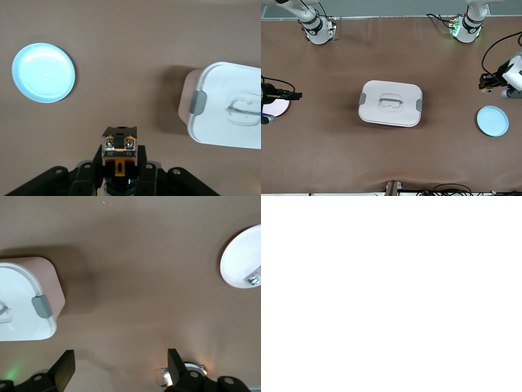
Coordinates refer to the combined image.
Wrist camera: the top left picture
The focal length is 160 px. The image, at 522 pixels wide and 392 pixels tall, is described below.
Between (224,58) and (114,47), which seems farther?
(224,58)

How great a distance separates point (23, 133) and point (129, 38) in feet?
1.595

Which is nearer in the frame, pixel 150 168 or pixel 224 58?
pixel 150 168

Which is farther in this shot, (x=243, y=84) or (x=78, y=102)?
(x=78, y=102)

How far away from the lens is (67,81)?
1.693 ft

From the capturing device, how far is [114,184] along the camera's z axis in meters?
0.132

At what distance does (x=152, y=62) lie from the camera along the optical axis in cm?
54.1

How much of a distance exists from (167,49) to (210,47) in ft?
0.523

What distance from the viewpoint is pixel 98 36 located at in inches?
19.80

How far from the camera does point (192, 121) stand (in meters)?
0.440

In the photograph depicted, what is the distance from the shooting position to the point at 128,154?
0.126m

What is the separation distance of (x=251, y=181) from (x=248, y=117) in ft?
1.493

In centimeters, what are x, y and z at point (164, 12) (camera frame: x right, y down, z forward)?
(10.5, -28.4, 51.0)

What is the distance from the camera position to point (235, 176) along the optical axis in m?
0.695

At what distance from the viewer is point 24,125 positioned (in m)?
0.538

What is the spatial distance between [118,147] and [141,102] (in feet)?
1.457

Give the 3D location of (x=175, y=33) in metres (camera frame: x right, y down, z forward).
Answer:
(0.147, -0.221, 0.529)
